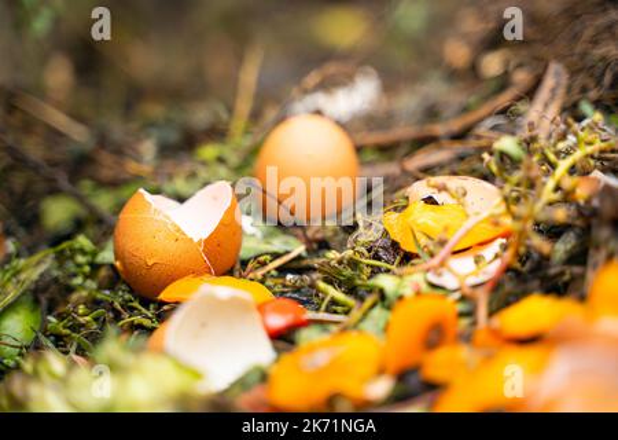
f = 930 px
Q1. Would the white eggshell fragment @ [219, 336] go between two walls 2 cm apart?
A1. no

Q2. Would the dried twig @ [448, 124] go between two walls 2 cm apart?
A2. yes

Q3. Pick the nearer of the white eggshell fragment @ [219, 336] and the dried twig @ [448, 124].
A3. The white eggshell fragment is nearer.

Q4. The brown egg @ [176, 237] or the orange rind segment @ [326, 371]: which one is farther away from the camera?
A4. The brown egg is deeper.

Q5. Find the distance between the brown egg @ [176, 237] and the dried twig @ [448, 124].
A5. It's about 197 mm.

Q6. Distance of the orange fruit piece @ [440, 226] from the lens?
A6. The camera is 322 mm from the orange fruit piece @ [440, 226].

